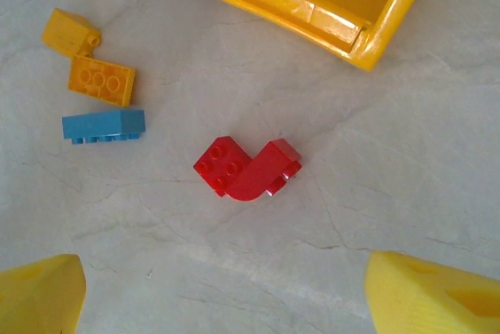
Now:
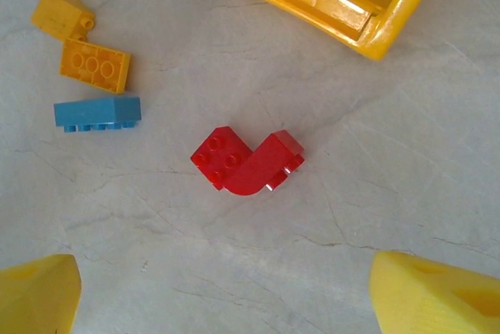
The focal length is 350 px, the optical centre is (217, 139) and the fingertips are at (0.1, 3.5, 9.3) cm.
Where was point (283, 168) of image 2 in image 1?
[281, 174]
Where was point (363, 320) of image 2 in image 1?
[362, 321]
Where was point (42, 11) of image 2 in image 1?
[51, 30]
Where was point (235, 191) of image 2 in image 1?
[236, 197]
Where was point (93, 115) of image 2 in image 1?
[100, 127]
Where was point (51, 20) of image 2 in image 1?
[60, 38]
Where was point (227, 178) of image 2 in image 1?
[228, 184]
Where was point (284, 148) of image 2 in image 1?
[282, 156]
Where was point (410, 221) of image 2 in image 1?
[403, 223]
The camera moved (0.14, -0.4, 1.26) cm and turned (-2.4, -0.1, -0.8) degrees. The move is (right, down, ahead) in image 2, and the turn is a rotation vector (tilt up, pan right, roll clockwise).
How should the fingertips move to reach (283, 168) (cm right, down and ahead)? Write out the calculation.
Match in image 1: (281, 174)
Lens distortion: small
With the camera's turn undone = (281, 174) rotated by (2.4, 0.1, 0.8) degrees = (281, 160)
Parallax in y = 160 - 168 = -8 px, too small to triangulate
Estimated depth ≈ 21.0 cm
Right of the camera = (x - centre x) * depth / focal length = (283 - 217) * 21.0 / 350 = 4.0 cm
Down from the camera = (y - centre y) * depth / focal length = (168 - 139) * 21.0 / 350 = 1.7 cm
From the fingertips = (right, down, depth) - fingertips = (4.0, 1.7, 21.0) - (0.1, 3.5, 9.3) = (3.9, -1.8, 11.7) cm
Would closing now pinch that exact spot? no
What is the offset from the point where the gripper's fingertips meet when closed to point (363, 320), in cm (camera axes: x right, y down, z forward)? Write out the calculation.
Match in image 1: (362, 321)
Lens distortion: small
With the camera's turn undone = (362, 321) rotated by (2.4, 0.1, 0.8) degrees = (357, 305)
Parallax in y = 305 - 320 = -15 px
Pixels from centre = 305 - 139 = 166 px
Depth = (focal length * move down - pixels from centre * move ahead) / parallax = (350 * (-0.4) - 166 * 1.26) / (-15) = (-140 - 209.16) / (-15) = -349.16 / (-15) = 23.3 cm
Right of the camera ≈ 9.9 cm
Down from the camera ≈ 12.2 cm
From the fingertips = (right, down, depth) - fingertips = (9.9, 12.2, 23.3) - (0.1, 3.5, 9.3) = (9.8, 8.7, 14.0) cm
Would closing now pinch that exact spot? no
